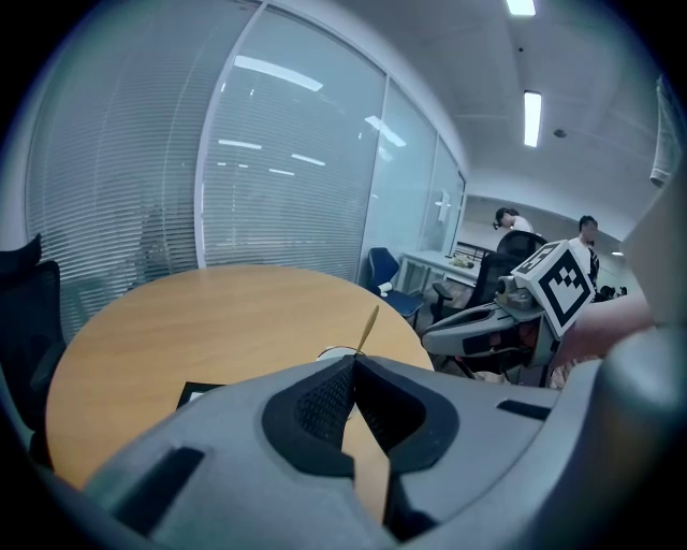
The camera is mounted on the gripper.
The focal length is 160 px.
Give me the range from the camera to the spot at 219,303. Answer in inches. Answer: approximately 15.9 inches
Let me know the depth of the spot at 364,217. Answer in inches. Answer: approximately 47.8 inches
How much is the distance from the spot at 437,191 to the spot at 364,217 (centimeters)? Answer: approximately 146.3 centimeters
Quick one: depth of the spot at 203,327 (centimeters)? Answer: approximately 30.2 centimeters
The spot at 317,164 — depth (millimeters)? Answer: approximately 834 millimeters
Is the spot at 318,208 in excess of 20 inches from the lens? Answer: yes
